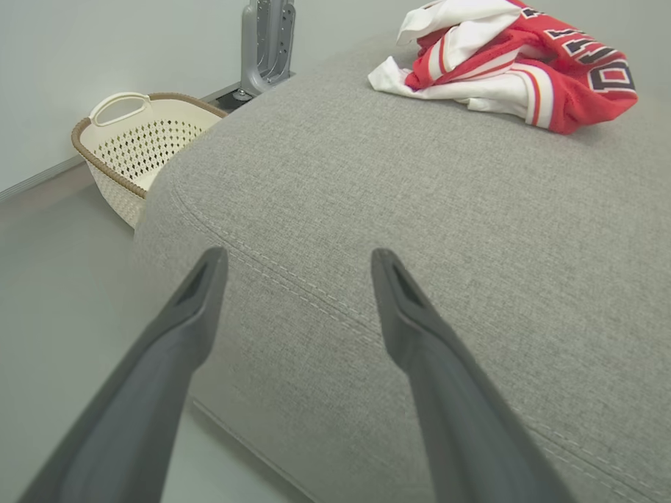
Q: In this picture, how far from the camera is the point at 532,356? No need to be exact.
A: Approximately 19 centimeters
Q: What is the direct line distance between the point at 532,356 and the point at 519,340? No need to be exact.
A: Approximately 1 centimeter
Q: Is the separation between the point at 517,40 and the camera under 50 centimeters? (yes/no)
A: Yes
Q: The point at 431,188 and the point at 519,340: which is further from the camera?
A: The point at 431,188
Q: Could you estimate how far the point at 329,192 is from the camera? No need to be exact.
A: Approximately 22 centimeters
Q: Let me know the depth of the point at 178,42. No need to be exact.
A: Approximately 63 centimeters
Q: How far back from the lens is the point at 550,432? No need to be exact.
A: Approximately 18 centimeters
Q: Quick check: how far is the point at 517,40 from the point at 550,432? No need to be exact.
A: Approximately 28 centimeters
